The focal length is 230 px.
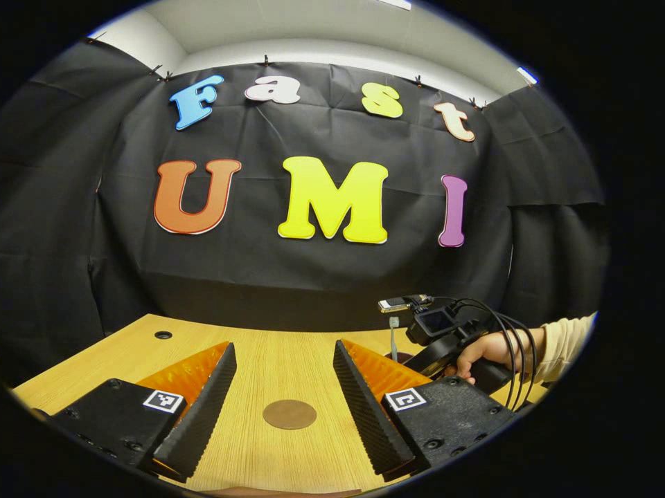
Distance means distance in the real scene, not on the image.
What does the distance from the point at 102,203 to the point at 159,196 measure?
0.708 ft

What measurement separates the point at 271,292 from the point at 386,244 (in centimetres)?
40.0

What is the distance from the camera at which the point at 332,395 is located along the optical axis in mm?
336

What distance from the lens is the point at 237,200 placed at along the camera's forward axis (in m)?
0.62

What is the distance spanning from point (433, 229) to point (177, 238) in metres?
0.85

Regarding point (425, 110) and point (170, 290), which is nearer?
point (170, 290)

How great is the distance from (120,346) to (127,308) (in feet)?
0.93

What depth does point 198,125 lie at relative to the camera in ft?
1.88

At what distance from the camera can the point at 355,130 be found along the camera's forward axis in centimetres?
70.5

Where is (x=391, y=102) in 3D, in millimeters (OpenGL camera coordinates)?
(293, 697, -725)

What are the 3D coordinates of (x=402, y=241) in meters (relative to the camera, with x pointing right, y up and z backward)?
(0.235, 0.031, -0.717)

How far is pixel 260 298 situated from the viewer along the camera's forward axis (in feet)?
2.06

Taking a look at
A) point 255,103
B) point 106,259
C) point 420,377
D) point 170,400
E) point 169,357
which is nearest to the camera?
point 170,400

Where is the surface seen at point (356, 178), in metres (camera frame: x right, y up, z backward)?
(0.086, 0.261, -0.690)

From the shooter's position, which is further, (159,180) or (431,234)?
(431,234)

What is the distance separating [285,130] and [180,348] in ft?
2.68

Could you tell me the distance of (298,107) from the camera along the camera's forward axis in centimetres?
66.5

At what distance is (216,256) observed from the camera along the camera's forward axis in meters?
0.59

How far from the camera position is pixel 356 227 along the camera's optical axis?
69.1 cm

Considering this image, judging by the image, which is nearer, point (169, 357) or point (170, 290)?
point (169, 357)

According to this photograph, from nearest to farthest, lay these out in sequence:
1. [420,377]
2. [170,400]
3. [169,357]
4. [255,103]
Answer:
[170,400]
[420,377]
[169,357]
[255,103]

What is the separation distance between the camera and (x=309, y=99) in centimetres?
67.5

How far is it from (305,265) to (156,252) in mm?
471
